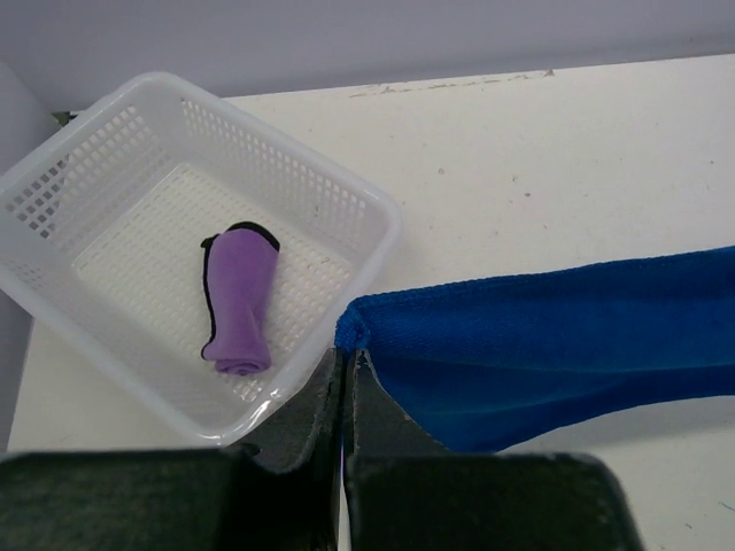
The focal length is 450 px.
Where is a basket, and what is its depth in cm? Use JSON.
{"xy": [110, 207], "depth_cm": 50.9}
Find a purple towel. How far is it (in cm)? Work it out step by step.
Pixel: (241, 255)
Opposite edges: (239, 373), (241, 223)
Size in pixels = sqrt((241 - 239)**2 + (373 - 223)**2) = 150 px
Physical size ~ 14.8 cm
Depth = focal length * physical size / size in pixels = 450 * 14.8 / 150 = 44.4 cm
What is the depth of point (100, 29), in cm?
52.0
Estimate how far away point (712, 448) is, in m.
0.417
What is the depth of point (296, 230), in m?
0.512
